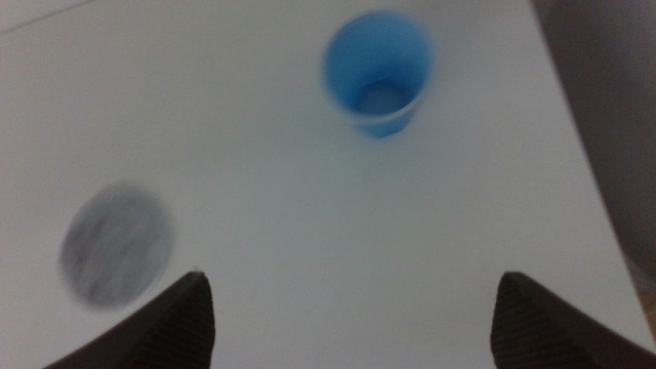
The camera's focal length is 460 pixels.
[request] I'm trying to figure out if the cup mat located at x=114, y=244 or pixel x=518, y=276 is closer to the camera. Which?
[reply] pixel x=518, y=276
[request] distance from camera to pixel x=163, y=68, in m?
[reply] 0.402 metres
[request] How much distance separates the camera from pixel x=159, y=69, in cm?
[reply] 40.3 centimetres
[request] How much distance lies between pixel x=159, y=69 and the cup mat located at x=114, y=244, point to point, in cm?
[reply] 15.3 centimetres
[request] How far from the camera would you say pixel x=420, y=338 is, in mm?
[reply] 319 millimetres
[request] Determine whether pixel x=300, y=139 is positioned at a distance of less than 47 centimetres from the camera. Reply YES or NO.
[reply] YES
